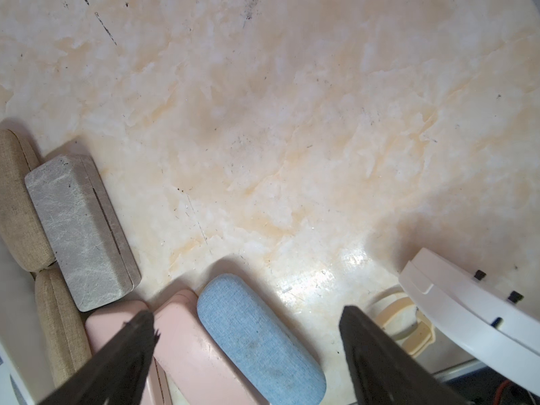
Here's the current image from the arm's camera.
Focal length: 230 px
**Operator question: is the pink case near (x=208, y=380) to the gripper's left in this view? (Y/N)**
Y

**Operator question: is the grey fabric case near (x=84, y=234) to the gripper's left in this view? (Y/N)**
Y

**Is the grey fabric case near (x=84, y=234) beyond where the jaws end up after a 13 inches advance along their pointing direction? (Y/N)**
N

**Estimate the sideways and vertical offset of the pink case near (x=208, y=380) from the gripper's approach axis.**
1.6 inches left; 7.5 inches down

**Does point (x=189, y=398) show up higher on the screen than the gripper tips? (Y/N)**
N

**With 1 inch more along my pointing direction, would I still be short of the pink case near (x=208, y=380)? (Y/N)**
Y

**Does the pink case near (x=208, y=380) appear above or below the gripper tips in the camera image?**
below

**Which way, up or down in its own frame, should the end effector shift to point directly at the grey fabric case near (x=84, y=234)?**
down

